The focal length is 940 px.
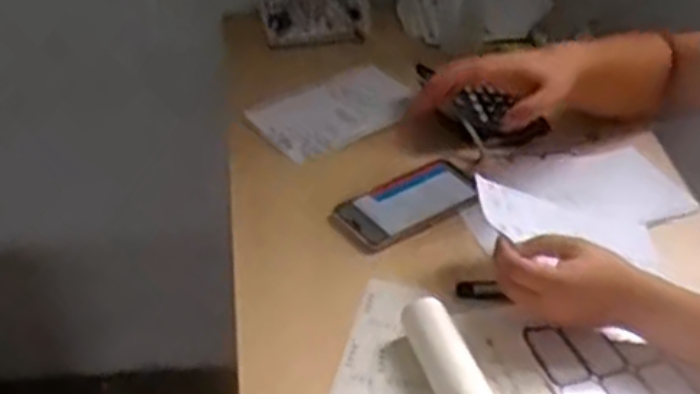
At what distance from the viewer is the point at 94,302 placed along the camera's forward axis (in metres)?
1.624

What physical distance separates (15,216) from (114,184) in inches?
6.79

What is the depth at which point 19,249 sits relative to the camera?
1545 mm

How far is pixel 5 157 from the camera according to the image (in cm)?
147.5

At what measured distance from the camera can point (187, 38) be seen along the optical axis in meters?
1.321

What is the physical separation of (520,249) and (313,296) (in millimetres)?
206

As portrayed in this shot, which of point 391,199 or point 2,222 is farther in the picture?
point 2,222

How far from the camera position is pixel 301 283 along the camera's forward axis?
2.999 feet

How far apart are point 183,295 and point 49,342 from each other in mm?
254

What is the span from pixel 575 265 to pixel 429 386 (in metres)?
0.165

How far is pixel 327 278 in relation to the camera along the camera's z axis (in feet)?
3.039

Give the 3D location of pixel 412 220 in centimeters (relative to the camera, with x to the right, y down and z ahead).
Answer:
(6.3, 2.5, 97.2)

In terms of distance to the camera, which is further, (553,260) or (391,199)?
(391,199)

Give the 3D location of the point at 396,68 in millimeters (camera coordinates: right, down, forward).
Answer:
(59, -167, 1252)

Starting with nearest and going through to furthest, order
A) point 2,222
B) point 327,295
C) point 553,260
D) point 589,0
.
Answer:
point 553,260 < point 327,295 < point 589,0 < point 2,222

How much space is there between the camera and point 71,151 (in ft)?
4.956

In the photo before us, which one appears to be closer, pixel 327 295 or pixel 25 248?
pixel 327 295

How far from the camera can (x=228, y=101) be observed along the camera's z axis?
1260 mm

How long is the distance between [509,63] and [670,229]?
0.235 meters

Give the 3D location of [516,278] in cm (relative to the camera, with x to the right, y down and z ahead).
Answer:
(14.2, 7.1, 82.3)

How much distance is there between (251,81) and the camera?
124.1 cm

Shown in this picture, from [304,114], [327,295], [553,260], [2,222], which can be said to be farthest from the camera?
[2,222]

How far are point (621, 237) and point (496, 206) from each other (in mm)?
157
